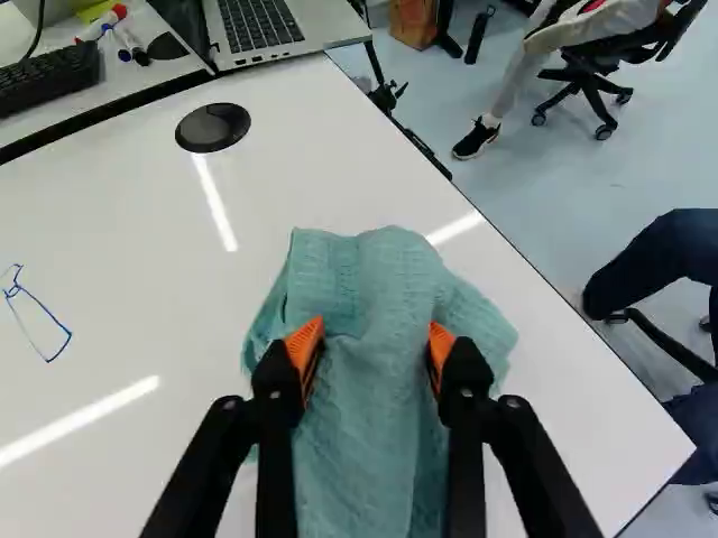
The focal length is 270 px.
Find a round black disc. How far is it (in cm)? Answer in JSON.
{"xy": [212, 127], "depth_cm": 32.1}
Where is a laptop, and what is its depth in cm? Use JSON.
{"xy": [260, 26], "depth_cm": 39.0}
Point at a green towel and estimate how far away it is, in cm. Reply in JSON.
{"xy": [377, 280], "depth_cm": 18.8}
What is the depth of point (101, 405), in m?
0.193
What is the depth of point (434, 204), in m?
0.271
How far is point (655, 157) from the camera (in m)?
1.396
